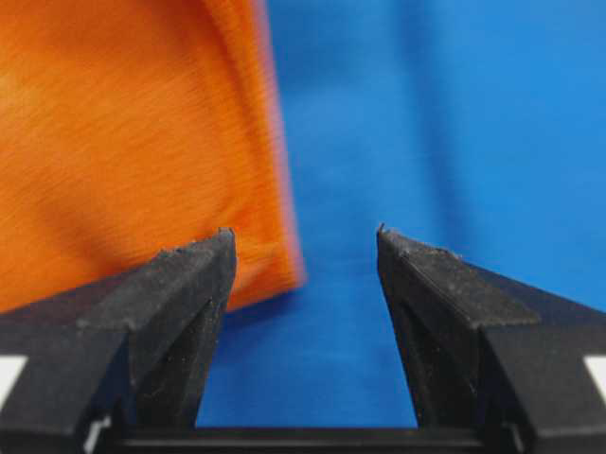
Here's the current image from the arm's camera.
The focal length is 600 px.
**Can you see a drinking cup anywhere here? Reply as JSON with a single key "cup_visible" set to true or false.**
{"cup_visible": false}

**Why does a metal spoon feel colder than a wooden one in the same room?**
Metal conducts heat away from your hand faster than wood does.

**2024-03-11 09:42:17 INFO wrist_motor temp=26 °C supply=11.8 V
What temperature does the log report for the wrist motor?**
26 °C

**From the camera, how far is the towel at pixel 133,143? I need it in inches. Leave out the unit.**
7.8

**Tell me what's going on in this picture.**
An orange piece of fabric lies at the upper left on a blue surface that looks like cloth with soft creases. Two dark gripper fingers reach in from the bottom, with the left one in front of the fabric's lower edge.

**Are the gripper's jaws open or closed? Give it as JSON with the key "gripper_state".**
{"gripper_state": "open"}

